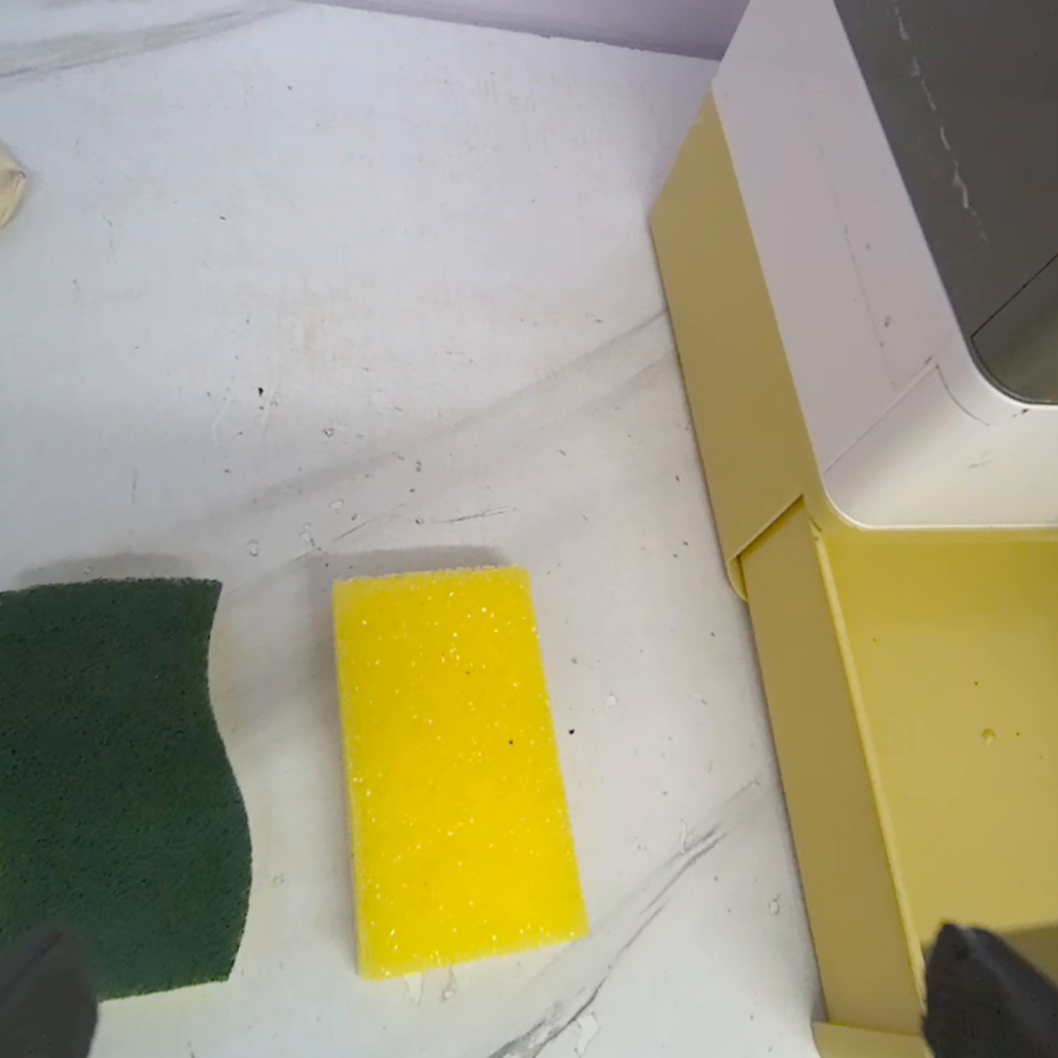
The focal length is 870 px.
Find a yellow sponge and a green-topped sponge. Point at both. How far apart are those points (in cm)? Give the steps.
Yellow sponge: pixel (466, 875), depth ≈ 26.1 cm
Green-topped sponge: pixel (117, 811), depth ≈ 24.5 cm
Gap in the image plane ≈ 10.1 cm
Depth gap = 26.1 - 24.5 = 1.6 cm
Total distance = sqrt(gap in the image plane^2 + depth gap^2) = sqrt(10.1^2 + 1.6^2) = 10.2 cm
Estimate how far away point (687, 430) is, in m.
0.378
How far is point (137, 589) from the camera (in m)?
0.274
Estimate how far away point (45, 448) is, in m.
0.309
